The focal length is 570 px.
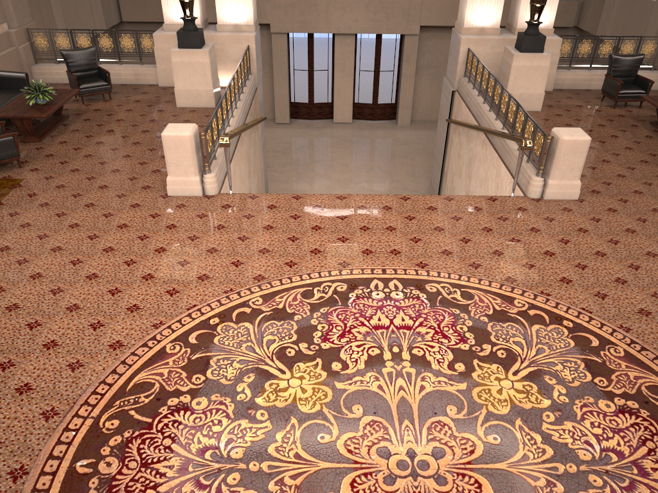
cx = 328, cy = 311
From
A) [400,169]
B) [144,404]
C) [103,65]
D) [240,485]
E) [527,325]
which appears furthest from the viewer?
[400,169]

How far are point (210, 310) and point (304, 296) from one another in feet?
2.98

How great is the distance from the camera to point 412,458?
3.98 meters

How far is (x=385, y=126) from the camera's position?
18.5m

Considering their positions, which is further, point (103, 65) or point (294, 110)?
point (294, 110)

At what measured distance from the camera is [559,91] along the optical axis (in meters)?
11.4

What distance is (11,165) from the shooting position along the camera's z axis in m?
8.05

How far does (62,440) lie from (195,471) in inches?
41.0

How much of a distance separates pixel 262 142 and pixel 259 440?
9558 millimetres

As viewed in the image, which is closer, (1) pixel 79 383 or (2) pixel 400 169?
(1) pixel 79 383

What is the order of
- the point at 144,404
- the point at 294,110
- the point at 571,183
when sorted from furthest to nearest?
the point at 294,110 → the point at 571,183 → the point at 144,404

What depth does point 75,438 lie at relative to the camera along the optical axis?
4090mm

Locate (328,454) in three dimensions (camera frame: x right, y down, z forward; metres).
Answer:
(-0.01, 1.01, 3.99)

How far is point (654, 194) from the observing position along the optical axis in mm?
7519

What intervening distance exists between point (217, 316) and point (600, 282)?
3866mm

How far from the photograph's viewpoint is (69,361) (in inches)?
187

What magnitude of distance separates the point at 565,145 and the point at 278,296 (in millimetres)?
4137

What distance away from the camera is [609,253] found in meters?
6.26

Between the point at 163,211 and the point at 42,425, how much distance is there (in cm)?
347

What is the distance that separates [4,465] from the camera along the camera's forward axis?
388 centimetres

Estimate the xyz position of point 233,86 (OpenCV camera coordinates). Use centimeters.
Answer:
(-154, -363, 913)

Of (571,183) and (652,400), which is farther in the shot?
(571,183)

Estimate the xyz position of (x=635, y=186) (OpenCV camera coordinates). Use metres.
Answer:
(4.17, -1.70, 7.71)
